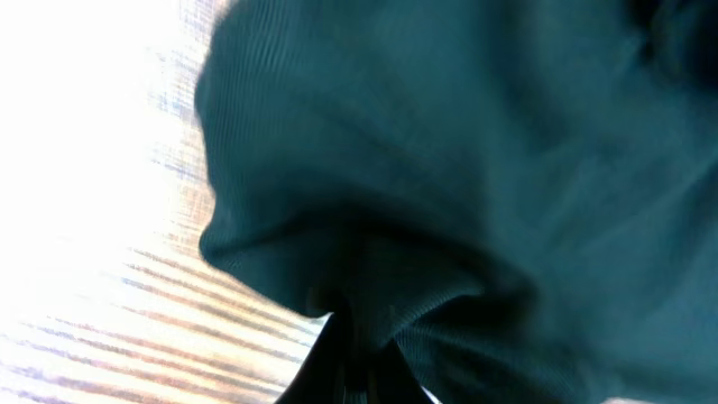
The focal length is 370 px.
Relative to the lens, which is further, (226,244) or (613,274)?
(613,274)

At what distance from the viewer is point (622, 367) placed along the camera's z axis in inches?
6.79

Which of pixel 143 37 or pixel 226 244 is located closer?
pixel 143 37

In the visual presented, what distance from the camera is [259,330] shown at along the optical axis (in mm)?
119

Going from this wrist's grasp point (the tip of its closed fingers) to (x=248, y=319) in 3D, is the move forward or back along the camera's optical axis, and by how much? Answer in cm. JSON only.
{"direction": "forward", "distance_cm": 2.1}

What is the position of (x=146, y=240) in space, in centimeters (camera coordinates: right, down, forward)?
(-5.8, 1.0, 9.9)

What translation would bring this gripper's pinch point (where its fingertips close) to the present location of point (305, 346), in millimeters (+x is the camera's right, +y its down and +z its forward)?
(-18, 16, 31)

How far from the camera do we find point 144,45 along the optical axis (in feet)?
0.274

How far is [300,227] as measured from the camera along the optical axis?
0.355ft

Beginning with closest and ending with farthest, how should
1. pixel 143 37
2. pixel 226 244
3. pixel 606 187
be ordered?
pixel 143 37 → pixel 226 244 → pixel 606 187

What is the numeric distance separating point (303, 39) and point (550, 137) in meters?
0.084

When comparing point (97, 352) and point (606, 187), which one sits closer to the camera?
point (97, 352)

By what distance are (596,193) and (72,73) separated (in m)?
0.162

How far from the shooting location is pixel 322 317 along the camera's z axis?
4.88 inches

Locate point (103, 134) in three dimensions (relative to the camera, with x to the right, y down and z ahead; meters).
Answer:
(-0.062, -0.017, 0.087)

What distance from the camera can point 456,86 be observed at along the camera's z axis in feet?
0.347

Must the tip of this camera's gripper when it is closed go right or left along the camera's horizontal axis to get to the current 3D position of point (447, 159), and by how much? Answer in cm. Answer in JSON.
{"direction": "right", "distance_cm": 2.8}

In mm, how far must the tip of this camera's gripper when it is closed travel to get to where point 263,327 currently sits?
40

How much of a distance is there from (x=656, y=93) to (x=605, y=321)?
9.7cm

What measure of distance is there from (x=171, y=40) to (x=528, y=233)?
12.5 centimetres

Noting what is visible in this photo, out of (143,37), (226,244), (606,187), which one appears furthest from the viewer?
(606,187)

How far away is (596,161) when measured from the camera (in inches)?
5.01

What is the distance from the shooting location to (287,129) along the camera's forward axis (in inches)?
3.83

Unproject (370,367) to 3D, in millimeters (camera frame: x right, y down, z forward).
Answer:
(2, 30, 67)

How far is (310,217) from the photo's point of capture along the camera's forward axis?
0.108m

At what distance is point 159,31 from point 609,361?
217 mm
